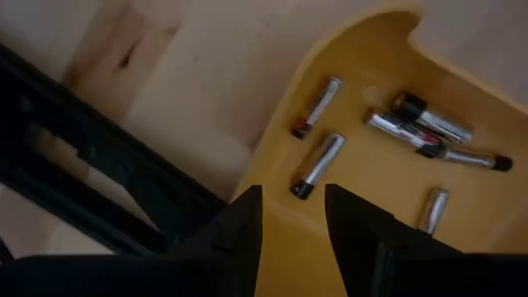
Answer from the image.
**Which way would a fan aimed from the silver-and-black battery at x=322, y=157 at the silver battery at x=437, y=199 push the air, left or right as seen by the camera?**
right

**Should I advise someone starting from the silver battery at x=437, y=199 to search to the right in the image for the silver-and-black battery at x=322, y=157?**
no

**If the left and right halves of the photo were swapped, would the part of the yellow tray at x=380, y=64 end up in the right half?**
no

